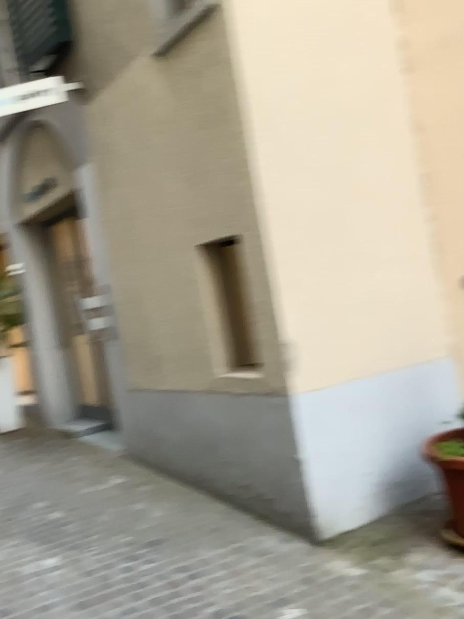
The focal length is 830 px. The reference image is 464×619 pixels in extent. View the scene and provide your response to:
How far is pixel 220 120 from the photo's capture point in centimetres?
414

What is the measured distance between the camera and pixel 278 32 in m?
4.12

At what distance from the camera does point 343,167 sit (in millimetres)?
4271

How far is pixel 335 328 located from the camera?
4159 mm

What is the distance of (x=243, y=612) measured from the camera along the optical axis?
3327 mm

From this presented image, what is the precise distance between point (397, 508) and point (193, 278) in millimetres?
1652

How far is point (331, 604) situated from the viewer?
10.8 ft

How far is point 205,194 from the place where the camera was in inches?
172

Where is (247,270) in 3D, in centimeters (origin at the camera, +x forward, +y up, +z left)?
(419, 20, -8)

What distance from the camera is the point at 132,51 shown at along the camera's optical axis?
4891 millimetres

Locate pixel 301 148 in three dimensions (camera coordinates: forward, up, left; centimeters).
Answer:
(414, 81, -35)

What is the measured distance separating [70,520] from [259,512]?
3.66 feet

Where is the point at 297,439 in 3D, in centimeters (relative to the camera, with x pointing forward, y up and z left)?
(396, -62, -31)

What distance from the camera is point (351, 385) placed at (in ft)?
13.7
